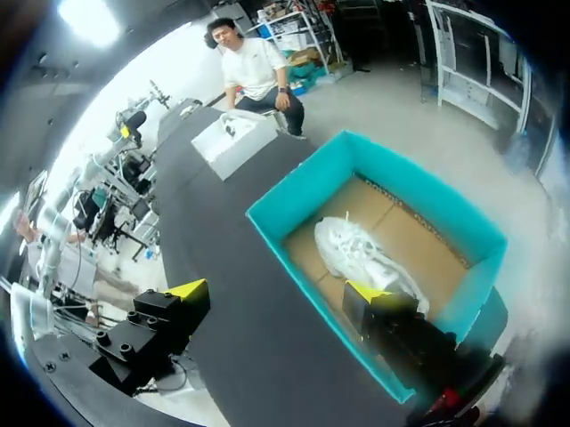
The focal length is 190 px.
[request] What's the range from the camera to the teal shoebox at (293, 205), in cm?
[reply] Around 40.7 centimetres.
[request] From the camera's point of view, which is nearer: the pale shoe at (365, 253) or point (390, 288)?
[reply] Point (390, 288).
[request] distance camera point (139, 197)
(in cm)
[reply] Around 190.8 centimetres.
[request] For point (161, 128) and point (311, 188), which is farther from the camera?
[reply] Point (161, 128).
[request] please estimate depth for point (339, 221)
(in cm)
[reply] Around 37.0 centimetres.
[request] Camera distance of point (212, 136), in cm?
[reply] Around 89.0 centimetres.
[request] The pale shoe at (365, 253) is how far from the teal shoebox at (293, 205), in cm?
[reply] Around 18.8 centimetres.
